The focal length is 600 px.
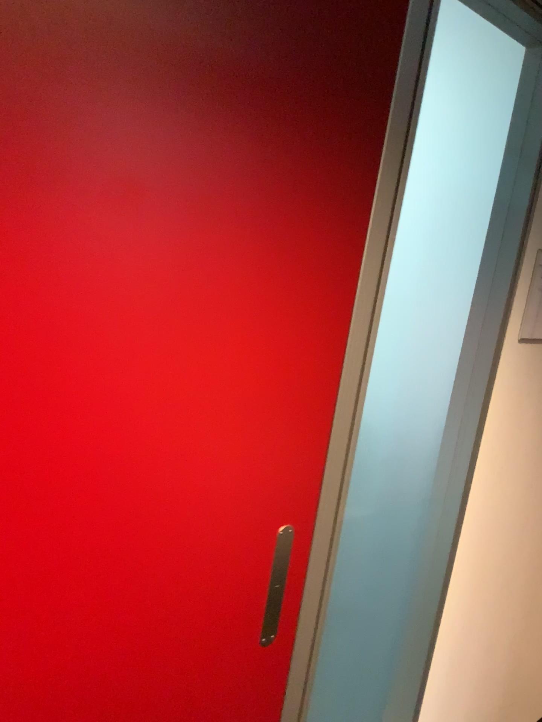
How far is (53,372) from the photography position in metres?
0.73

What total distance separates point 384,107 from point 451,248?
0.48 m

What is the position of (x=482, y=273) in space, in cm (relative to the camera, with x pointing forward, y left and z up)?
(140, -50, 19)

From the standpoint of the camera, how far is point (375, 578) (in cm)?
145

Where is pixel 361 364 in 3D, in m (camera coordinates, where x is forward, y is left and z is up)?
(1.09, -0.17, -0.02)

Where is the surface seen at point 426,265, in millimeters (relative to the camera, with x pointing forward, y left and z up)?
(1323, -345, 195)

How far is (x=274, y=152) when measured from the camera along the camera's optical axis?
0.86 m

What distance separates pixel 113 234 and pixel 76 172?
8 centimetres

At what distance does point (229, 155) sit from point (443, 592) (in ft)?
3.98

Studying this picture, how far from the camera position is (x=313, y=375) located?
3.33 ft

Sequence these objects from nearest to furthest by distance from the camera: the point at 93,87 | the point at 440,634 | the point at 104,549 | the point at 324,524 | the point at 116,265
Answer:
the point at 93,87 < the point at 116,265 < the point at 104,549 < the point at 324,524 < the point at 440,634

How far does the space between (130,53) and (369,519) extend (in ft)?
3.55

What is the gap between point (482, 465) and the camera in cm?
149

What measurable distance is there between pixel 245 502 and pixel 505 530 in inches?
38.1

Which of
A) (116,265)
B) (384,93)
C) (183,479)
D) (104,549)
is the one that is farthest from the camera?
(384,93)

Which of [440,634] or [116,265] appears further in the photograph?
[440,634]

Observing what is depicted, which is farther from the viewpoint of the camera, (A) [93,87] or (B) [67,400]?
(B) [67,400]

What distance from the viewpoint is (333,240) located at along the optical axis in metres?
0.98

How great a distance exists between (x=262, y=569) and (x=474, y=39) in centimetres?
114

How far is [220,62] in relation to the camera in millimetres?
771

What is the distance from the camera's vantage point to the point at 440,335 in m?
1.42

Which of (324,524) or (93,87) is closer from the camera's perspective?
(93,87)

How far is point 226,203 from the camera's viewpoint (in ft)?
2.71
